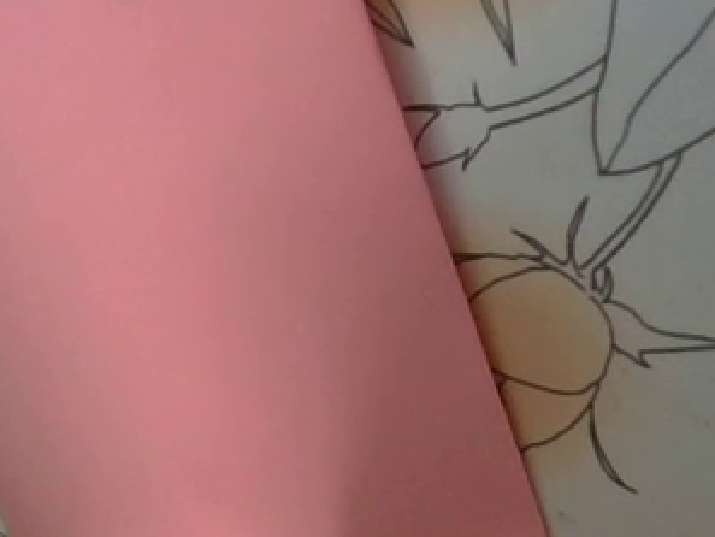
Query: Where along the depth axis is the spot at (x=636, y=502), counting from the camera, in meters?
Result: approx. 0.069 m
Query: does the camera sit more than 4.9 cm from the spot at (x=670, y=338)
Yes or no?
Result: yes
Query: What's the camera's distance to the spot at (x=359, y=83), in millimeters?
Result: approx. 75 mm
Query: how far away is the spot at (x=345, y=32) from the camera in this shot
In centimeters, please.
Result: approx. 7.5 cm
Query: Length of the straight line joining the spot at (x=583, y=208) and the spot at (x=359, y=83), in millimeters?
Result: approx. 21 mm
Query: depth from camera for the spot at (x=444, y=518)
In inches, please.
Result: approx. 3.2 in
